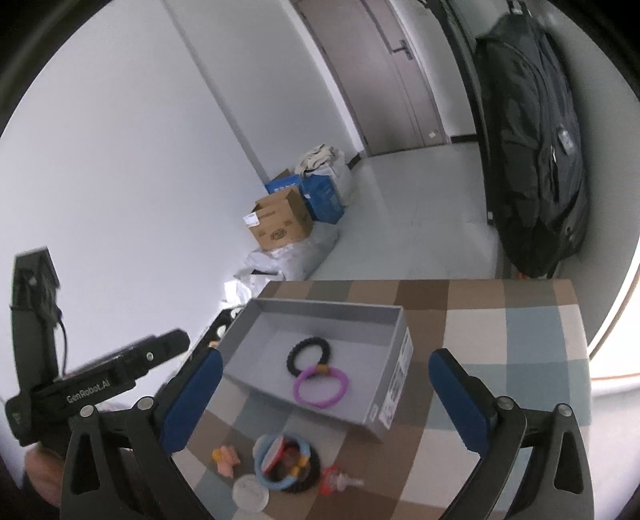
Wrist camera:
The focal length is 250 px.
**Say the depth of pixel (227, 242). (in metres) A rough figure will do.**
1.12 m

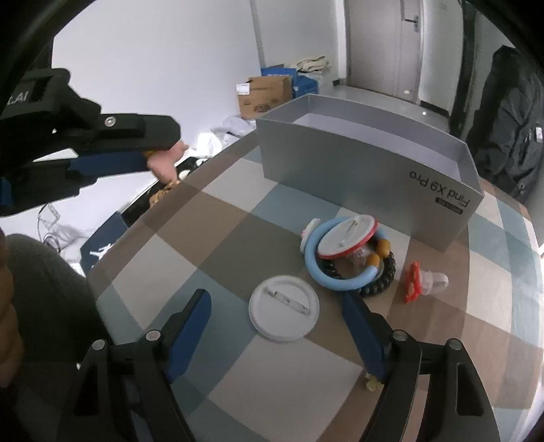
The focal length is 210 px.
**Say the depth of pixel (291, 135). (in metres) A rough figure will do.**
0.15 m

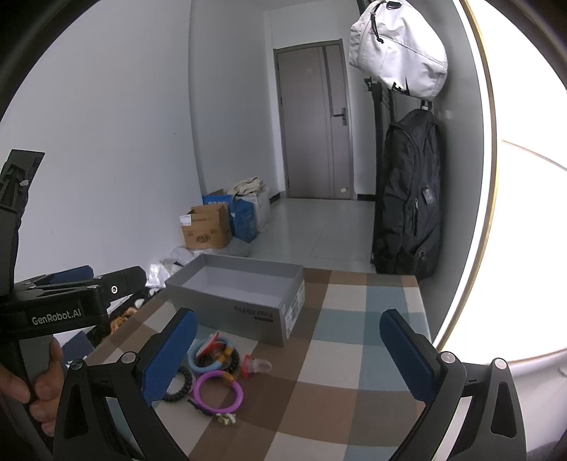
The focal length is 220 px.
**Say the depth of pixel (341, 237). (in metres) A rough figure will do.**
1.53 m

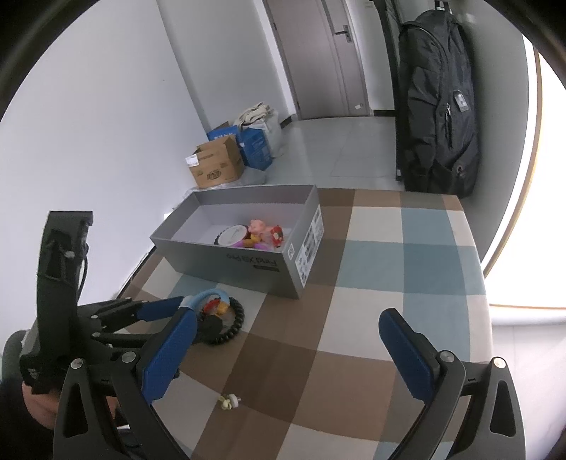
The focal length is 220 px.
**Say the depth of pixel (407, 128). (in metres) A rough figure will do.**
0.35 m

